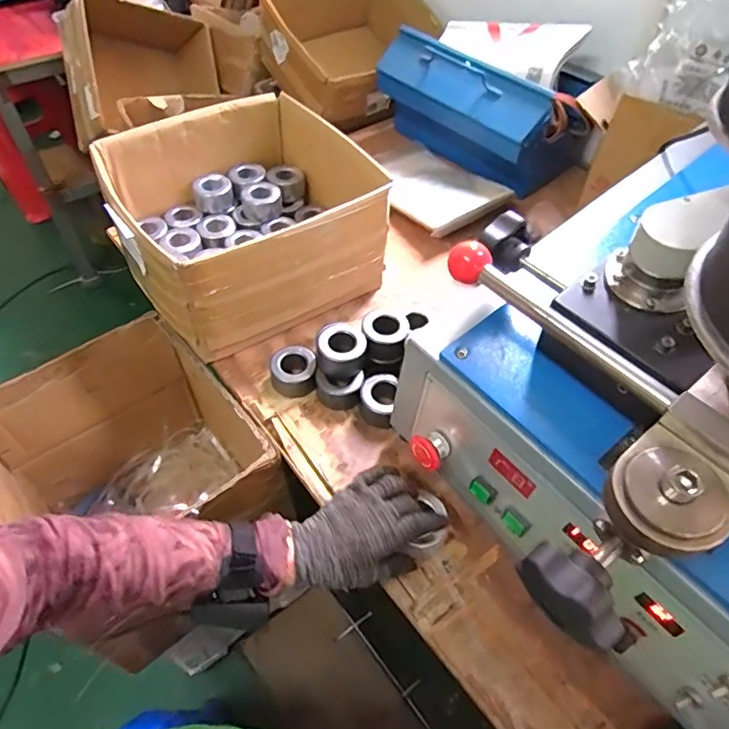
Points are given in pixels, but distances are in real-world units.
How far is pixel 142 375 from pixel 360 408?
364mm

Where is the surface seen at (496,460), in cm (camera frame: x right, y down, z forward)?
(12.1, 8.8, 48.7)

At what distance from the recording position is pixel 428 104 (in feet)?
3.112

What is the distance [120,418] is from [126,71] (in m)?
1.040

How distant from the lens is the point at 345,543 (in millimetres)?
479

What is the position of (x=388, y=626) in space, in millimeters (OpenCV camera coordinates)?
(45, 512, 1032)

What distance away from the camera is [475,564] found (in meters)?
0.559

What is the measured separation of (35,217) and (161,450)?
153.4cm

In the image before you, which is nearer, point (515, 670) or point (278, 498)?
point (515, 670)

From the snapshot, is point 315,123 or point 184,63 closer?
point 315,123

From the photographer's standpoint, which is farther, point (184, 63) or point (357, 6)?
point (184, 63)

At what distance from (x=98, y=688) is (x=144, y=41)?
150.6 centimetres

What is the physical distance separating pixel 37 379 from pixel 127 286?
1.142 m

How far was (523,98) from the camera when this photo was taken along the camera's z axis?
84.2cm

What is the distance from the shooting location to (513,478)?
0.478 metres

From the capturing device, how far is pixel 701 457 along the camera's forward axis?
0.982ft

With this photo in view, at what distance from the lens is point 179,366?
32.45 inches

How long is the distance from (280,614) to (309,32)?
1347 mm

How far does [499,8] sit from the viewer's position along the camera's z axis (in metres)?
1.120

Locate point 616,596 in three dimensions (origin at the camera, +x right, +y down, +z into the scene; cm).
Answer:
(20.1, 18.5, 42.9)

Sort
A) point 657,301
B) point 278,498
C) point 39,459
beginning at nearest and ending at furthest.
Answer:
point 657,301, point 278,498, point 39,459

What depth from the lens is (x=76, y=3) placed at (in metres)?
1.166

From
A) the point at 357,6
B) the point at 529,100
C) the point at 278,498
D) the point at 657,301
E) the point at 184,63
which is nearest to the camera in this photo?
the point at 657,301
